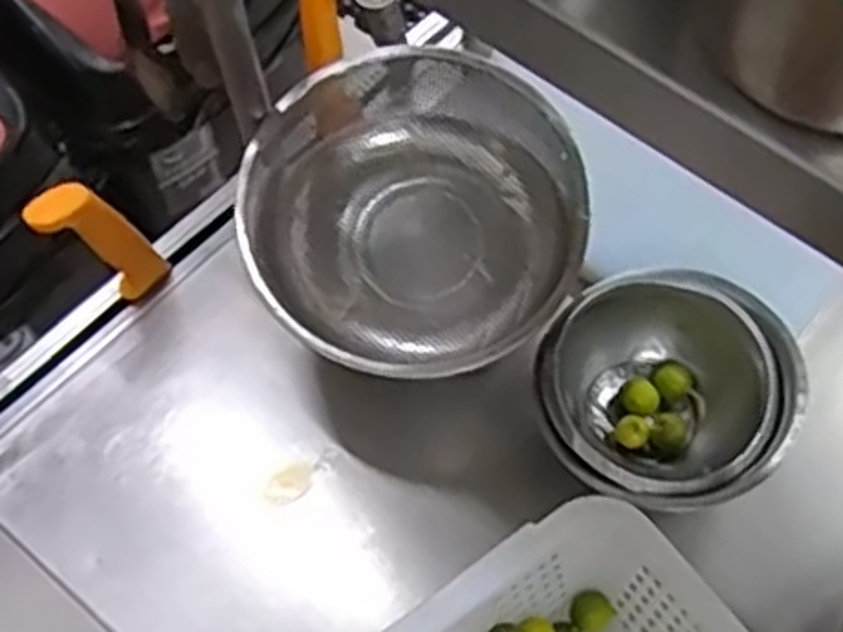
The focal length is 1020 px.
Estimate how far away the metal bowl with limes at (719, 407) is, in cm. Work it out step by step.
Endpoints: (534, 390), (807, 390)
Actual size ≈ 18.1 cm
Apparent size = 807 - 534 = 273 px
Distance from the camera = focal length × actual size / apparent size = 1020 × 18.1 / 273 = 67.6 cm
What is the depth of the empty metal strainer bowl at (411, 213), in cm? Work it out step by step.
Endpoints: (235, 213), (589, 213)
Actual size ≈ 24.0 cm
Apparent size = 589 - 235 = 354 px
Distance from the camera = focal length × actual size / apparent size = 1020 × 24.0 / 354 = 69.2 cm
